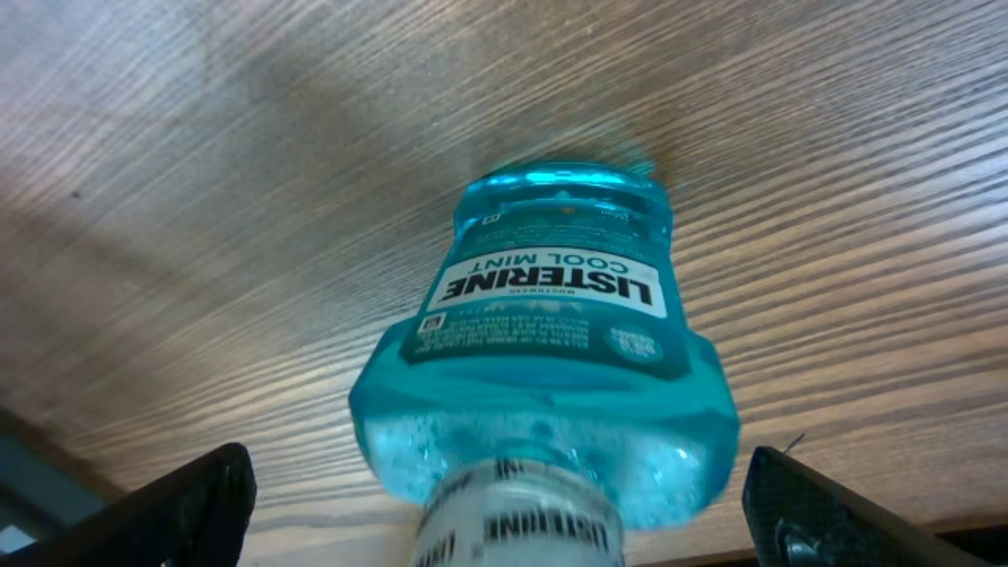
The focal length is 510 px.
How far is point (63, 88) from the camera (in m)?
0.218
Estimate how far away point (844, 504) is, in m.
0.069
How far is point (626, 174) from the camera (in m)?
0.183
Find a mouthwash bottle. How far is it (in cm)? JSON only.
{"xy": [544, 408], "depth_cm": 8.5}
